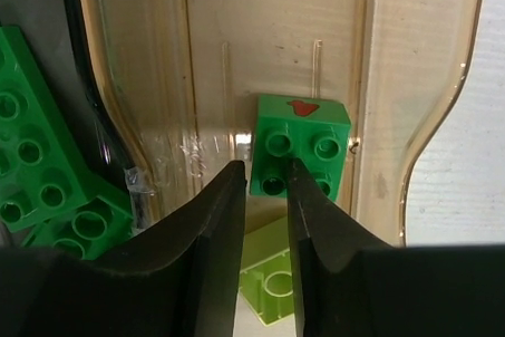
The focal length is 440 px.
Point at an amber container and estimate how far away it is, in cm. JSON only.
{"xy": [424, 8], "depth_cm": 15.1}
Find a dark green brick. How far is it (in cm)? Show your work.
Location: (307, 133)
Opposite edges: (252, 144), (346, 153)
Apparent size = √((346 - 252)² + (153 - 144)²) = 94 px
Physical size ≈ 3.2 cm
Depth = focal length × physical size / apparent size = 440 × 3.2 / 94 = 15.0 cm
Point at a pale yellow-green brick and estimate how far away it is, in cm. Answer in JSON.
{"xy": [270, 281], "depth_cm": 17.0}
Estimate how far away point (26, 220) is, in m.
0.148
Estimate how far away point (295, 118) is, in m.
0.145
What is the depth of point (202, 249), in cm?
8.6
